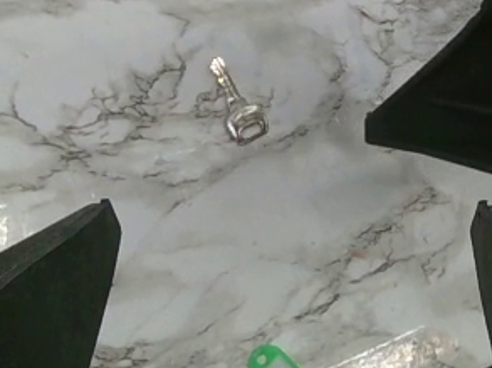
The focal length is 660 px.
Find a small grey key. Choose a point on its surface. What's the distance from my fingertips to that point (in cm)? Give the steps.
Where the fingertips would meet: at (293, 222), depth ≈ 14.9 cm
Small grey key: at (247, 123), depth ≈ 39.1 cm
Forward = object depth - fingertip depth = 39.1 - 14.9 = 24.2 cm
Right of the fingertips ≈ -3.8 cm
Down from the fingertips ≈ -2.8 cm
Straight-line distance = √(forward² + right² + down²) = √(24.2² + (-3.8)² + (-2.8)²) = 24.7 cm
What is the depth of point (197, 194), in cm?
36.8
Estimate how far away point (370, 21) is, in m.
0.446
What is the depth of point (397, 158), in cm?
42.5
